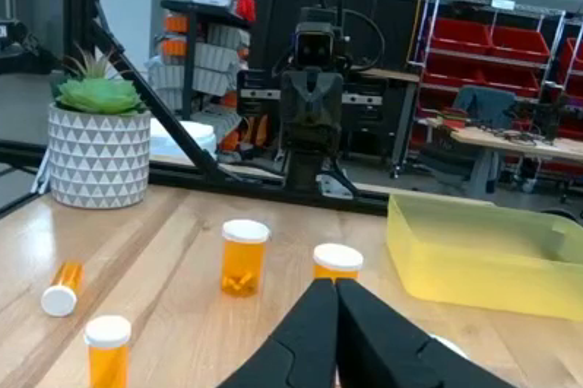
If a visual-servo error is the white cap at (336,257)'s pixel position minus the pill bottle at (246,234)'s, does the x part of that error point left or right? Answer: Right
If this camera image were flipped horizontally once, which side of the pill bottle at (246,234) would the white cap at (336,257) be on: left or right? Answer: Left
